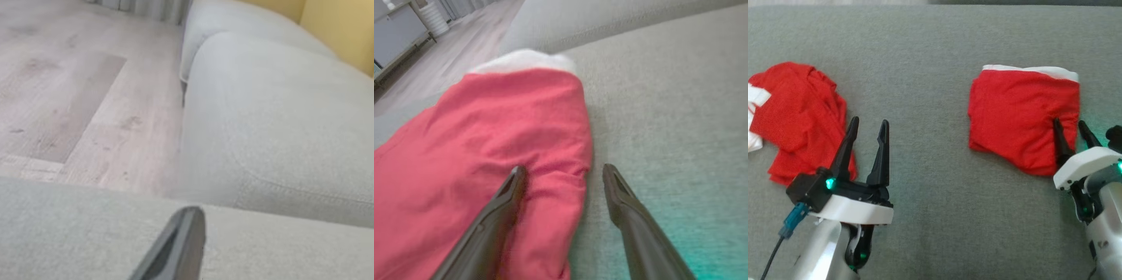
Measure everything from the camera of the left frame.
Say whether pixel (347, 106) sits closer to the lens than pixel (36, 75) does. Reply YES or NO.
YES
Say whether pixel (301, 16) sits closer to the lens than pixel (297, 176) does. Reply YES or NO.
NO
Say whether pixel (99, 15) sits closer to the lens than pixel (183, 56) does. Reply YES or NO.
NO
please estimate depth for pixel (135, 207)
From the lens, pixel (135, 207) is about 0.38 m away.
